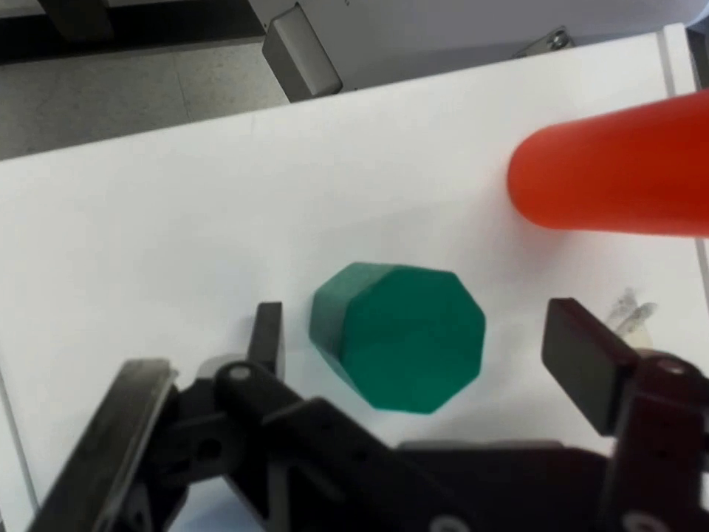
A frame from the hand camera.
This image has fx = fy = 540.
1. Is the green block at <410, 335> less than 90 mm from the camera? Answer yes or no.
no
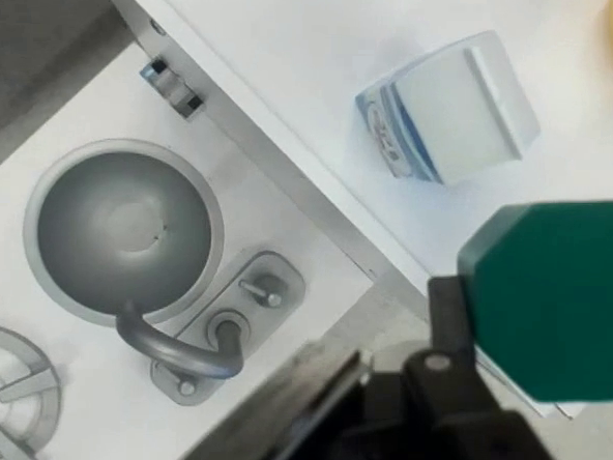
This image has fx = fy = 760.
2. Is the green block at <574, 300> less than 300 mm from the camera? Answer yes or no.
yes
